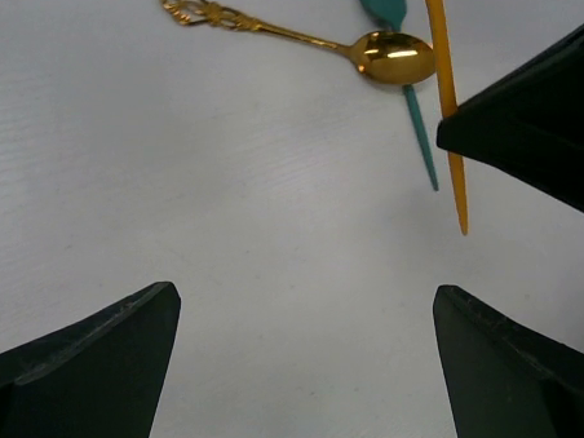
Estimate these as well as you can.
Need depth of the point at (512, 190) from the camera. 17.3 in.
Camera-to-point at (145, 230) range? 11.8 in.
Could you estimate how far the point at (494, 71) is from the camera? 17.5 in.
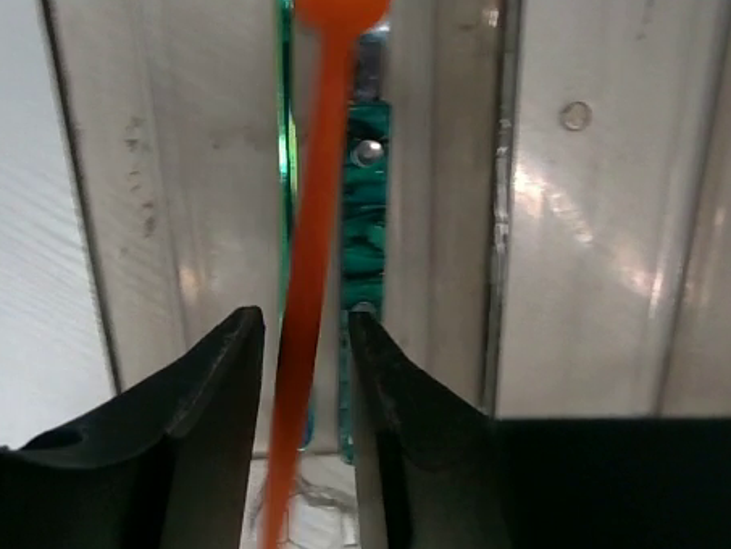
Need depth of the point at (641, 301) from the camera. 7.9 in.
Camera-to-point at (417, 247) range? 7.3 in.
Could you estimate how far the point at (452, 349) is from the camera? 7.9 in.
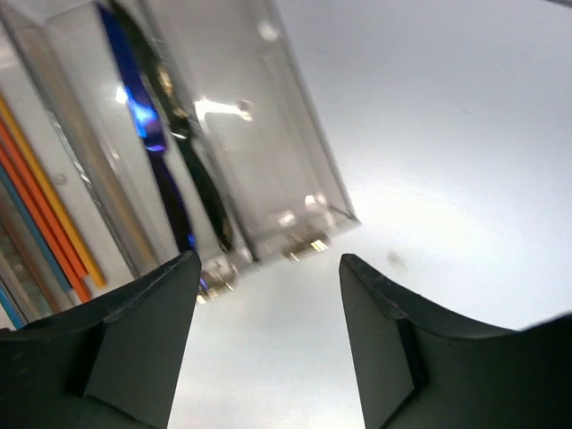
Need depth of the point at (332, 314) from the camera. 13.0 in.
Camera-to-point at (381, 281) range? 4.2 in.
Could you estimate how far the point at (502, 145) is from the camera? 13.0 in.
